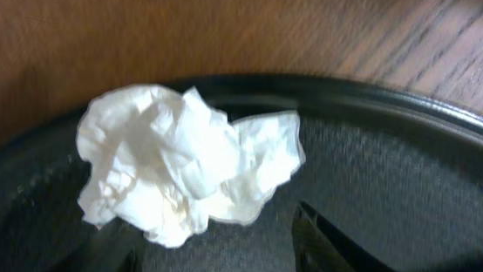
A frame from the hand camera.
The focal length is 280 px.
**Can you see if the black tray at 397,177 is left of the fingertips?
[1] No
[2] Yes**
[1]

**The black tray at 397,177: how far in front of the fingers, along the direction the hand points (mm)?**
20 millimeters

